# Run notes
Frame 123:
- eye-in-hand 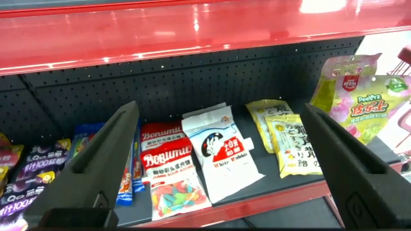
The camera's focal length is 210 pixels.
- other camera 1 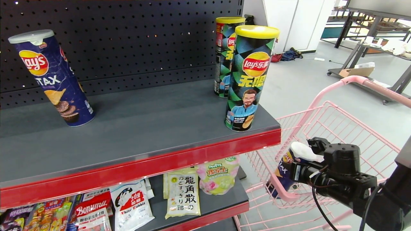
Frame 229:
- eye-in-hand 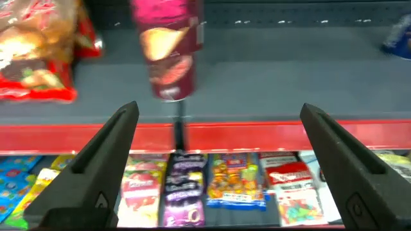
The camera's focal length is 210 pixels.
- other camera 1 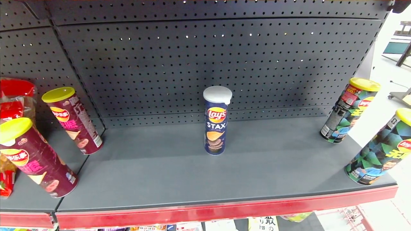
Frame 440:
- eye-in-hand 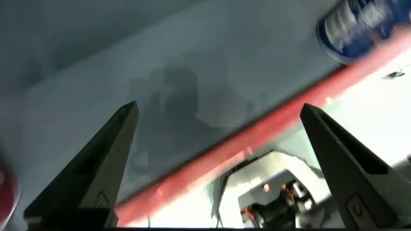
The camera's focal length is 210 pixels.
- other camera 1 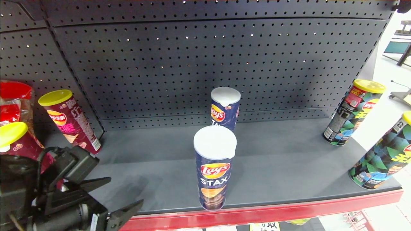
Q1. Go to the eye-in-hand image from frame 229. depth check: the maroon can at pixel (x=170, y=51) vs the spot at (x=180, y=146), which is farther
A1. The spot at (x=180, y=146)

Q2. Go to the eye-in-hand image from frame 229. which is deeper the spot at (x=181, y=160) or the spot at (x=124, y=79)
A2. The spot at (x=181, y=160)

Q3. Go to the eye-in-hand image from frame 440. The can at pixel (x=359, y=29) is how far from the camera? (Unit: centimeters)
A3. 19 cm

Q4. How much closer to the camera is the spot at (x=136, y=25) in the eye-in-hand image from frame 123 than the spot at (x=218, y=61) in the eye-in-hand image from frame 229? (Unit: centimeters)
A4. 22 cm

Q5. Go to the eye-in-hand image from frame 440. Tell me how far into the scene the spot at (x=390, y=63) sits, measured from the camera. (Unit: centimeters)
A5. 24 cm

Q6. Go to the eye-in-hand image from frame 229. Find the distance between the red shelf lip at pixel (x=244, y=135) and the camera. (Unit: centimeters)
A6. 27 cm

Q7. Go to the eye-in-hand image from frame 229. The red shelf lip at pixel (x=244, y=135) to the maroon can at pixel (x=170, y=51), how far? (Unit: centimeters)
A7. 14 cm

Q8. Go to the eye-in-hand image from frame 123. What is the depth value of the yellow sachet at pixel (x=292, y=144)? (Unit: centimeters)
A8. 55 cm

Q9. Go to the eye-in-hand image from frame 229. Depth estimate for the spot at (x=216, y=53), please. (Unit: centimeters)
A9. 40 cm

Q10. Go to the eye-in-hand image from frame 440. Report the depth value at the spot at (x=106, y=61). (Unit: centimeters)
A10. 22 cm

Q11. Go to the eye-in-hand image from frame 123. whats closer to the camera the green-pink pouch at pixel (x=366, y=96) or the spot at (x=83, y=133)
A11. The green-pink pouch at pixel (x=366, y=96)

